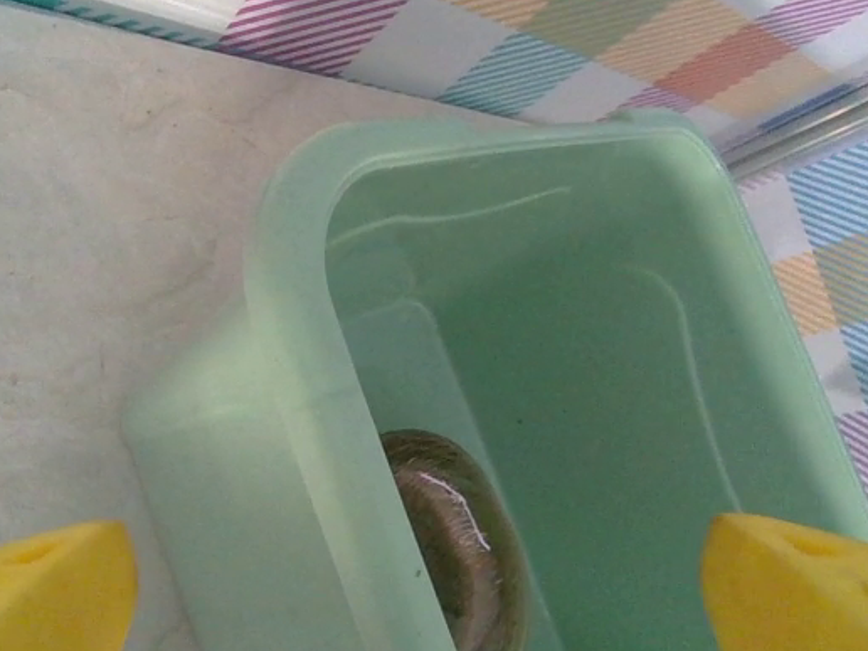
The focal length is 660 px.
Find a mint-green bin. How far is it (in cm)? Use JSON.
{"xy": [545, 296], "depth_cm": 36.2}
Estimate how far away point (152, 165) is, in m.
0.332
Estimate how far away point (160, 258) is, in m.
0.321
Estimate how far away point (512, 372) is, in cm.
38.8
